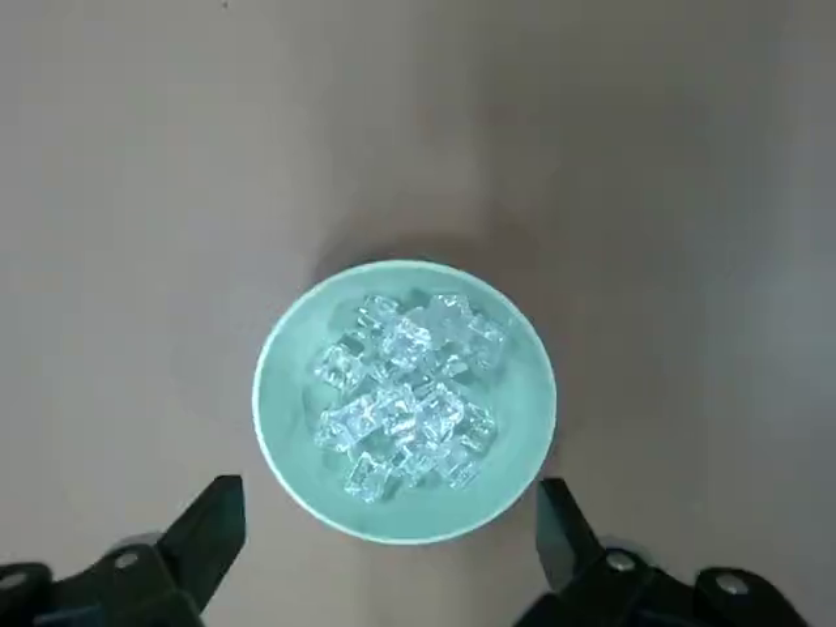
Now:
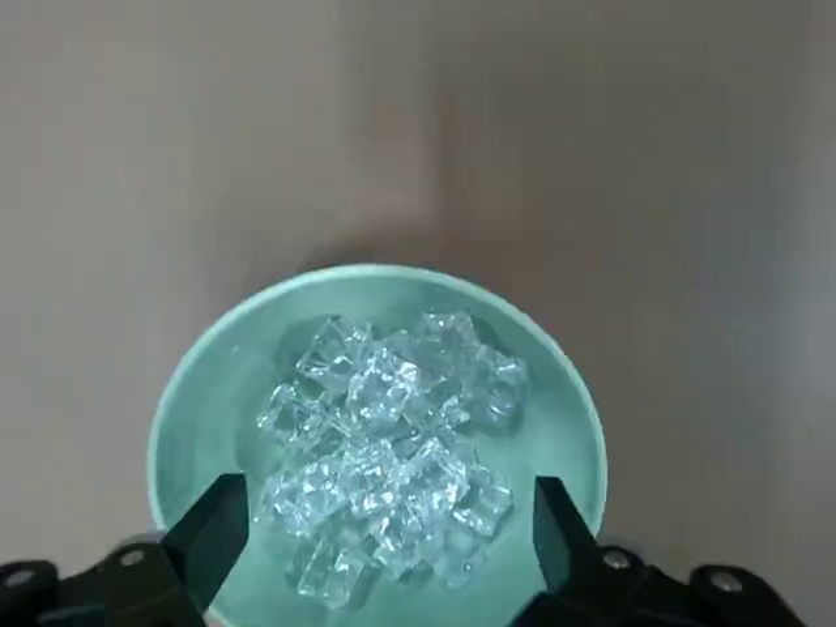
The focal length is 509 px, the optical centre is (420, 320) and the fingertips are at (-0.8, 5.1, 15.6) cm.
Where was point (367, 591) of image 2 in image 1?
[394, 489]
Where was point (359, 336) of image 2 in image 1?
[389, 310]
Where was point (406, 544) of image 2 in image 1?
[422, 456]
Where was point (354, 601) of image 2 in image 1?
[385, 495]
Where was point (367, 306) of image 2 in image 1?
[396, 288]
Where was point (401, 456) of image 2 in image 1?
[418, 397]
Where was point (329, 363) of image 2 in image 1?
[369, 329]
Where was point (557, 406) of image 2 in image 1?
[526, 360]
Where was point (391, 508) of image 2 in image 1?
[411, 431]
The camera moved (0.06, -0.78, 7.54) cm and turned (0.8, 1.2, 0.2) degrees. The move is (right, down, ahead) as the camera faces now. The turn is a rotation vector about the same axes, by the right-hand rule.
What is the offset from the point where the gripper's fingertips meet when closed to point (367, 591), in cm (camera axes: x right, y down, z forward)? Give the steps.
Match in image 1: (394, 489)
Lens distortion: small
With the camera's turn undone = (394, 489) rotated by (-0.8, -1.2, -0.2) degrees = (384, 497)
Disparity in y = 497 - 591 = -94 px
Pixels from centre = 497 - 320 = 177 px
Depth = (focal length × move down - pixels from centre × move ahead) / disparity = (509 × (-0.78) - 177 × 7.54) / (-94) = (-397.02 - 1334.58) / (-94) = -1731.6 / (-94) = 18.4 cm
Right of the camera = (x - centre x) × depth / focal length = (367 - 420) × 18.4 / 509 = -1.9 cm
Down from the camera = (y - centre y) × depth / focal length = (591 - 320) × 18.4 / 509 = 9.8 cm
From the fingertips = (right, down, depth) - fingertips = (-1.9, 9.8, 18.4) - (-0.8, 5.1, 15.6) = (-1.1, 4.7, 2.8) cm
If I closed now, would that point be between the fingertips? no
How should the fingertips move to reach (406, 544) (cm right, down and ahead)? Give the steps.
Match in image 1: (422, 456)
Lens distortion: small
With the camera's turn undone = (422, 456) rotated by (-0.8, -1.2, -0.2) degrees = (412, 464)
Disparity in y = 464 - 544 = -80 px
Pixels from centre = 464 - 320 = 144 px
Depth = (focal length × move down - pixels from centre × move ahead) / disparity = (509 × (-0.78) - 144 × 7.54) / (-80) = (-397.02 - 1085.76) / (-80) = -1482.78 / (-80) = 18.5 cm
Right of the camera = (x - centre x) × depth / focal length = (406 - 420) × 18.5 / 509 = -0.5 cm
Down from the camera = (y - centre y) × depth / focal length = (544 - 320) × 18.5 / 509 = 8.1 cm
From the fingertips = (right, down, depth) - fingertips = (-0.5, 8.1, 18.5) - (-0.8, 5.1, 15.6) = (0.3, 3.0, 2.9) cm
If I closed now, would that point be between the fingertips? no
